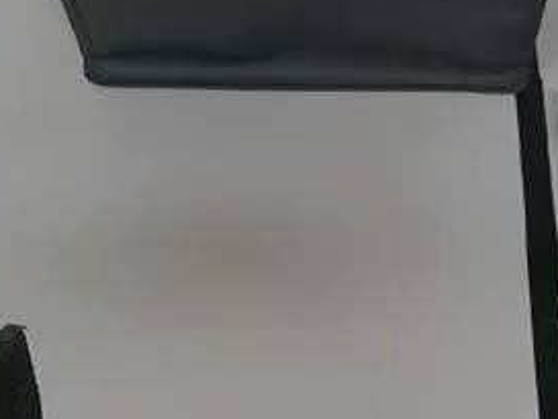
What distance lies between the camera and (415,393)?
435 millimetres

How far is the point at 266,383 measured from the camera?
44.7 centimetres

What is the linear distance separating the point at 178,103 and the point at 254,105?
5.1 cm

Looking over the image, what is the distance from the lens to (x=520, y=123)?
52.5cm

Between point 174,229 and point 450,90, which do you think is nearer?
point 174,229

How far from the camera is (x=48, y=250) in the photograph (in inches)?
19.92

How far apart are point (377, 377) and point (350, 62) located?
0.21 metres

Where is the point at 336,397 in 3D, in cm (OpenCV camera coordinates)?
(3.2, 10.5, 43.9)

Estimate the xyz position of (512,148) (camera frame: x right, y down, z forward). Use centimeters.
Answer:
(15.2, -4.0, 51.6)

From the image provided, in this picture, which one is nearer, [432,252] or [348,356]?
[348,356]

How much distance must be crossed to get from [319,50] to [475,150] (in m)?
0.12

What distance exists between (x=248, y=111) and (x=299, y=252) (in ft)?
0.37

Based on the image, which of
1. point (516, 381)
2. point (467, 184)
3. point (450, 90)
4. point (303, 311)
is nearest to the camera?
point (516, 381)

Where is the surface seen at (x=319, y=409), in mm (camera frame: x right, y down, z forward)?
(23, 111, 436)

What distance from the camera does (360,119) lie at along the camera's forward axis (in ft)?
1.76

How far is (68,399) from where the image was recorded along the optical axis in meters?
0.45

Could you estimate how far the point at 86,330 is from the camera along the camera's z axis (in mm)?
475

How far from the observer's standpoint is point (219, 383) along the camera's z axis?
450 mm

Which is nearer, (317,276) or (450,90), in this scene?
(317,276)

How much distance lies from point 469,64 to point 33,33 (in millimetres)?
304

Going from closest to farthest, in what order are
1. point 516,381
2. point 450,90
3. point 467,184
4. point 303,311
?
point 516,381 < point 303,311 < point 467,184 < point 450,90

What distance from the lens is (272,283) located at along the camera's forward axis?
1.575 ft
